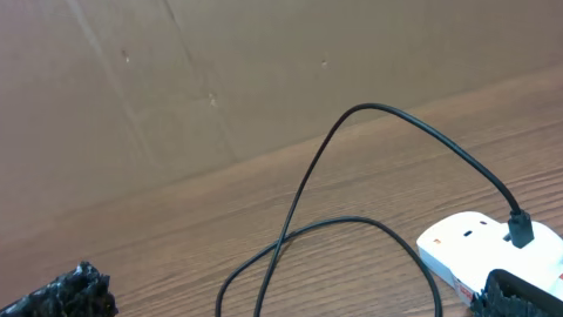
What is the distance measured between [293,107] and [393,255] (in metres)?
0.331

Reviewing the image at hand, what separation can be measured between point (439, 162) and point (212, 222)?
11.77 inches

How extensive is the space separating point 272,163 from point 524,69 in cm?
41.9

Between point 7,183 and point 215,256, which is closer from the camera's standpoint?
point 215,256

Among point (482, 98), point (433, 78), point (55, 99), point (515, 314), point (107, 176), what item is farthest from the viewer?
point (107, 176)

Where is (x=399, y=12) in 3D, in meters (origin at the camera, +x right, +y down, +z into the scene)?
(0.173, -0.214, 0.543)

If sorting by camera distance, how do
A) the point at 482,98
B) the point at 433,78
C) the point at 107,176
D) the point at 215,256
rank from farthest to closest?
the point at 107,176, the point at 433,78, the point at 482,98, the point at 215,256

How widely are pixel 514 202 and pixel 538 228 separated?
0.115 feet

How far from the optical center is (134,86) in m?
0.623

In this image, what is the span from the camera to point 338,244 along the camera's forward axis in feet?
1.271

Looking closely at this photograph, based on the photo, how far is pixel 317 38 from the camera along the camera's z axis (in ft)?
1.863

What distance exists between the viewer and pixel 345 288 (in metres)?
0.335

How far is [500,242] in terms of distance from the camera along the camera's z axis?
0.247 metres

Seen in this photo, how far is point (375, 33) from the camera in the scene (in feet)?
1.833

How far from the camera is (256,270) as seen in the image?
400 millimetres

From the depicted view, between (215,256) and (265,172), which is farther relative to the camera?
(265,172)

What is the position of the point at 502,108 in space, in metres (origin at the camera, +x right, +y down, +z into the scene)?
(0.300, -0.068, 0.498)

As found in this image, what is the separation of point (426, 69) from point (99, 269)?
549 millimetres

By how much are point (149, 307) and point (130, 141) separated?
336 millimetres

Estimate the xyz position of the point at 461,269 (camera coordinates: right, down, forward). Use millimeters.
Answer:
(120, 74, 249)

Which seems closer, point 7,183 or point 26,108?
point 26,108

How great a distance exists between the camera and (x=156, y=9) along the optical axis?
0.568 m

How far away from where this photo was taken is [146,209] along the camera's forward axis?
0.632 meters
